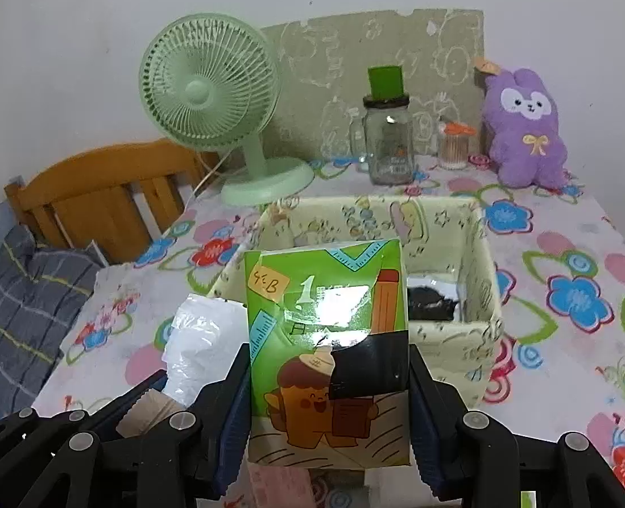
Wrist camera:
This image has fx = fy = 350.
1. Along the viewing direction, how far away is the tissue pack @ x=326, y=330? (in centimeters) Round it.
10 centimeters.
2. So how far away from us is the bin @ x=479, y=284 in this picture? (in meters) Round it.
0.22 meters.
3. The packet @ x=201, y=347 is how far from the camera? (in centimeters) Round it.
13 centimeters.
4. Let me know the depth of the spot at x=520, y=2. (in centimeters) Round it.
41 centimeters.
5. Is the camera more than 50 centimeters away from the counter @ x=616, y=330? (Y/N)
N.
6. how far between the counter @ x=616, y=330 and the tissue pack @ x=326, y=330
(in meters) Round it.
0.32 meters.
